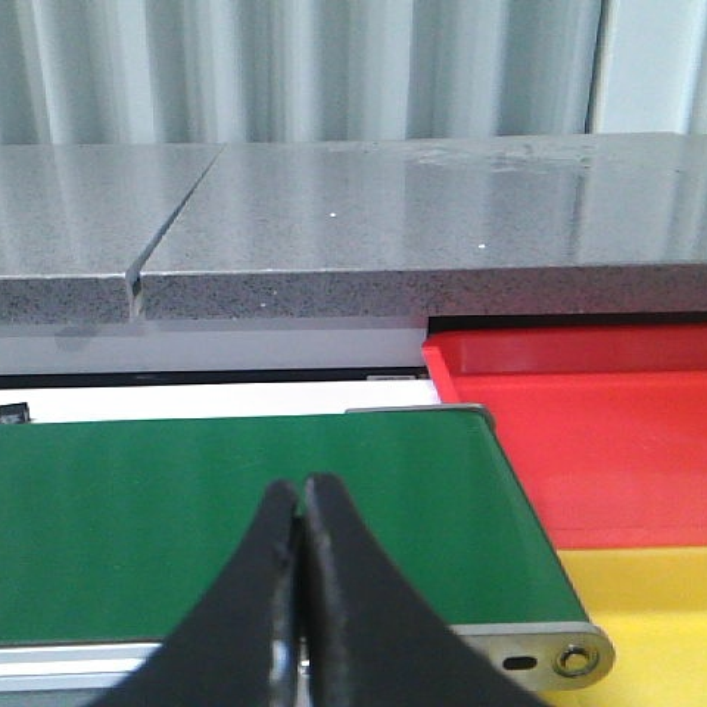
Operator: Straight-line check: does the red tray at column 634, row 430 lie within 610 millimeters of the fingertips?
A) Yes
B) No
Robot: A) Yes
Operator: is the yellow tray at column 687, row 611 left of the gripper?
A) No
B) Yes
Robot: A) No
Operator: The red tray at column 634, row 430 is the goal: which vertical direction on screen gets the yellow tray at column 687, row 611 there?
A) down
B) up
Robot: B) up
